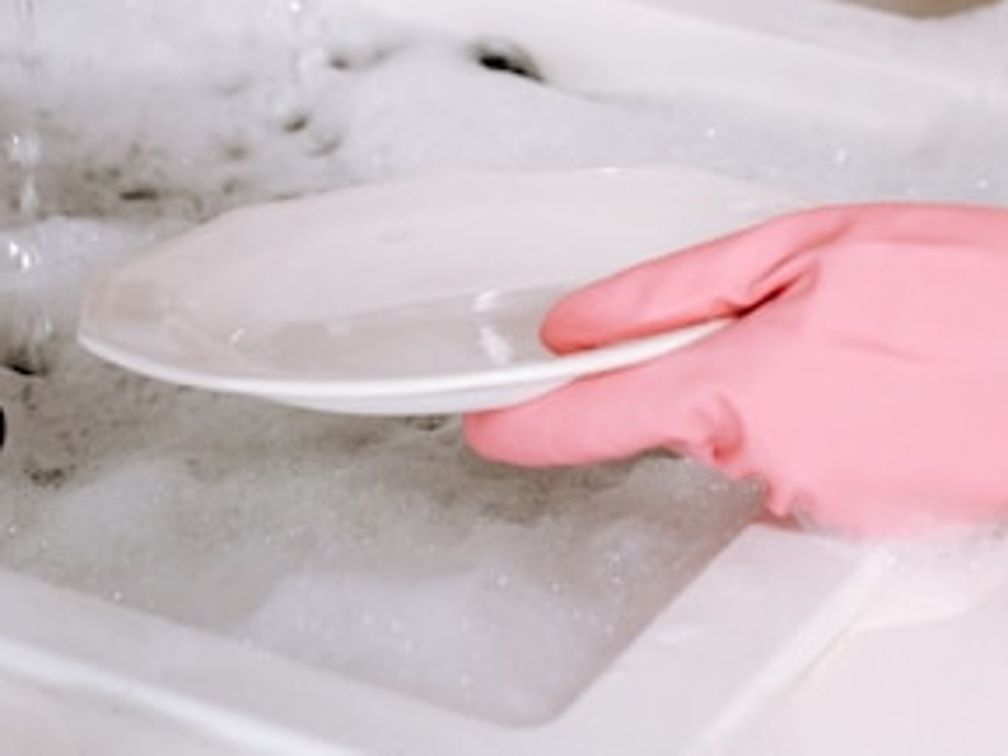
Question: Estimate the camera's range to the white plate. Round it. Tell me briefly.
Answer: Approximately 4 ft.

